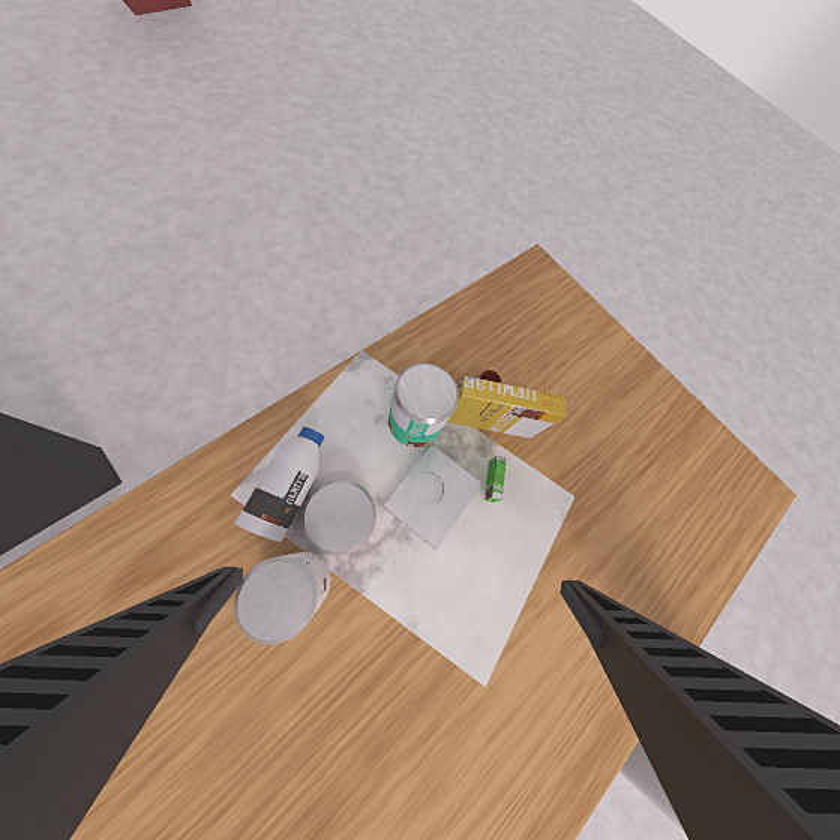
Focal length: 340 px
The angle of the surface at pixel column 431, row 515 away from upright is 90°.
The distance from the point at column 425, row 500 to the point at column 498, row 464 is 10.7 cm.
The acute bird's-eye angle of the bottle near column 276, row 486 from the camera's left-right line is 68°.
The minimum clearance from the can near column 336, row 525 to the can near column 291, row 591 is 0.7 cm.
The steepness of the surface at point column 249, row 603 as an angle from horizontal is 0°.
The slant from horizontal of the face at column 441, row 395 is 0°.
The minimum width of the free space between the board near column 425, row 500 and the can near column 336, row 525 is 1.0 cm.
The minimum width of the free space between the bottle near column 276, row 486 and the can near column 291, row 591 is 1.7 cm.
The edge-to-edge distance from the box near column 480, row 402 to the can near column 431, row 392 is 0.6 cm.
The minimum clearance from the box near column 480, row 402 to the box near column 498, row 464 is 4.5 cm.
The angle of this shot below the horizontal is 69°.
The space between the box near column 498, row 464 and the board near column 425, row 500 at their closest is 0.8 cm.
